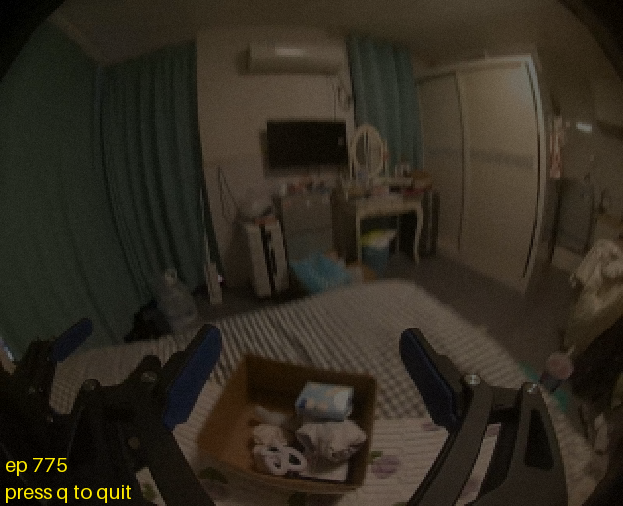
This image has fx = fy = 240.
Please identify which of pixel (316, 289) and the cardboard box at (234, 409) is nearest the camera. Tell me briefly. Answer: The cardboard box at (234, 409), it seems.
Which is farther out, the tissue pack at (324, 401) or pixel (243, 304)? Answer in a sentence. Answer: That's pixel (243, 304).
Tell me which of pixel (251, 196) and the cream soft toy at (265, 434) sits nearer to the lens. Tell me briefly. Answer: The cream soft toy at (265, 434), I think.
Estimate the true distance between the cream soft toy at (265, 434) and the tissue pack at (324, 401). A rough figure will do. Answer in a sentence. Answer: They're about 12cm apart.
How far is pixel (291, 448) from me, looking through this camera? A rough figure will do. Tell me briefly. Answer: Roughly 26cm from the viewpoint.
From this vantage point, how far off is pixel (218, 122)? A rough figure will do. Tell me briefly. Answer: Close to 163cm.
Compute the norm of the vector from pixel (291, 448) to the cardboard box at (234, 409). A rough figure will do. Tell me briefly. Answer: About 12cm apart.
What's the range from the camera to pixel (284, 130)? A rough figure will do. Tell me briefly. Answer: Roughly 177cm from the viewpoint.
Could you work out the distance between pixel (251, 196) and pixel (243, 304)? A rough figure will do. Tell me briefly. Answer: roughly 87cm
